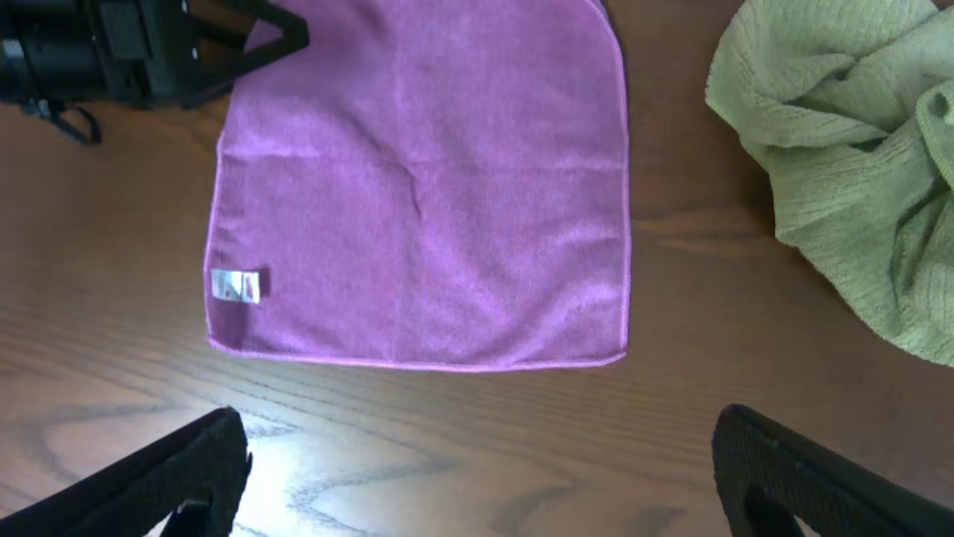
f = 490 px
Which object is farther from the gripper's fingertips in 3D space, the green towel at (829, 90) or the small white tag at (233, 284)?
the green towel
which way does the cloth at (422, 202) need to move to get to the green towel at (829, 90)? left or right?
right
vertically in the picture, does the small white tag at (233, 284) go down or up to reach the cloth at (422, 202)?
up
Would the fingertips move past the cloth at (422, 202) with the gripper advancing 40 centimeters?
yes
